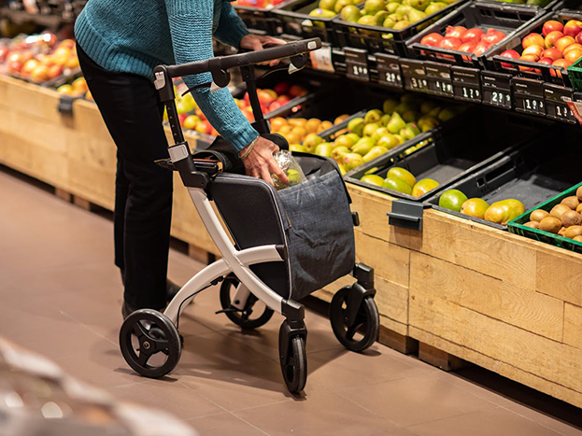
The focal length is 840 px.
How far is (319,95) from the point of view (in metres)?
4.44

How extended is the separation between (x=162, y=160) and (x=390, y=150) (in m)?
1.16

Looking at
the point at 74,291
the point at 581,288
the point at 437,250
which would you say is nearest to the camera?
the point at 581,288

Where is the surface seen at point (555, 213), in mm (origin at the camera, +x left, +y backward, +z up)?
(-891, -2826, 16)

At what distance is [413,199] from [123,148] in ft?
3.58

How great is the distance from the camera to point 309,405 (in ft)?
9.22

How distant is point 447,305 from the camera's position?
3054 mm

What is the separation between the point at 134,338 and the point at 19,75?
3011mm

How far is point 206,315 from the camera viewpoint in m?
3.64

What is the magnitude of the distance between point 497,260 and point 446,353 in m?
0.48

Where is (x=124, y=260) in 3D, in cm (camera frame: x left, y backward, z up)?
(67, -337, -17)

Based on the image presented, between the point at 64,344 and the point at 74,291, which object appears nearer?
the point at 64,344

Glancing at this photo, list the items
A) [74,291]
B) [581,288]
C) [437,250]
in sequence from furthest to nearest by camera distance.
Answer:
1. [74,291]
2. [437,250]
3. [581,288]

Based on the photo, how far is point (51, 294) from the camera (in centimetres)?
384

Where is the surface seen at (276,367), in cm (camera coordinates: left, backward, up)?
(6, -313, -56)

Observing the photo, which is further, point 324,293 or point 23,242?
point 23,242

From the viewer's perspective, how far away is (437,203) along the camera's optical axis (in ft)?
10.4

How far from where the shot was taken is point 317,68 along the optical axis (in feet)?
13.2

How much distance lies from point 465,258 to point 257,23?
1.99 metres

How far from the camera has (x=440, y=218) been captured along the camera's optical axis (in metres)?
3.02

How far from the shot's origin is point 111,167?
4.90 m

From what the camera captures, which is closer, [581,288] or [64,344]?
[581,288]

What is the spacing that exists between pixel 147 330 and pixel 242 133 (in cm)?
79
